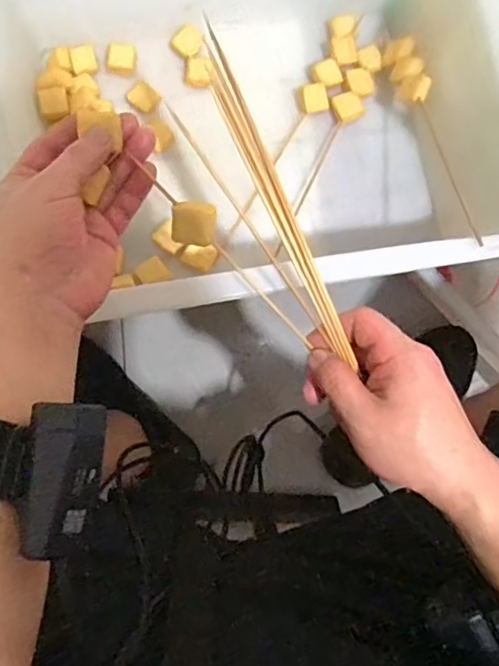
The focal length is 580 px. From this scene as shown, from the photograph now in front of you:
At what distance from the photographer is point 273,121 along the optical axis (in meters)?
0.559

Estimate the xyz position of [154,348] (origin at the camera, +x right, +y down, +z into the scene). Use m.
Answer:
(-0.133, 0.021, 0.797)

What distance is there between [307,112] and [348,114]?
0.127 feet

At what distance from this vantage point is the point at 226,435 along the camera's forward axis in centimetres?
79.9

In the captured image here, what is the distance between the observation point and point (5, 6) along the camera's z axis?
1.447 ft

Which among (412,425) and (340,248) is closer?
(412,425)

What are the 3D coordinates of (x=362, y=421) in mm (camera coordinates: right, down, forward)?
(66, 51, 352)

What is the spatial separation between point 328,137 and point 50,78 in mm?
262

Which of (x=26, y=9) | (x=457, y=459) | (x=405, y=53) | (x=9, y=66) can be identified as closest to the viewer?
(x=457, y=459)

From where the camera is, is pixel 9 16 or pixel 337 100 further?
pixel 337 100

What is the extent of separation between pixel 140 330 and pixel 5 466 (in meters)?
0.526

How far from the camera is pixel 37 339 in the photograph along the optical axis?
299 mm

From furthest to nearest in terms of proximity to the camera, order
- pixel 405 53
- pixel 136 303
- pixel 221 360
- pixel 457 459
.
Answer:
1. pixel 221 360
2. pixel 405 53
3. pixel 136 303
4. pixel 457 459

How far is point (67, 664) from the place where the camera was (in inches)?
14.89

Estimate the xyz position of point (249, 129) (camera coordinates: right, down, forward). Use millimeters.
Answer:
(0, -123, 343)

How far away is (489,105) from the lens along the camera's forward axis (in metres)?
0.468

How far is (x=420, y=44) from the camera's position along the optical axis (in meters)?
0.525

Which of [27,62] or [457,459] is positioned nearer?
[457,459]

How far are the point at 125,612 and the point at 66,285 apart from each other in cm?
23.9

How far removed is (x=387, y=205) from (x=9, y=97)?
346 mm

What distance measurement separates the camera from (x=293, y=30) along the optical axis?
549 mm

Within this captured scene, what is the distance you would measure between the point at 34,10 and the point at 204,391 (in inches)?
19.80

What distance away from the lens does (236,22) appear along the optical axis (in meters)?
0.521
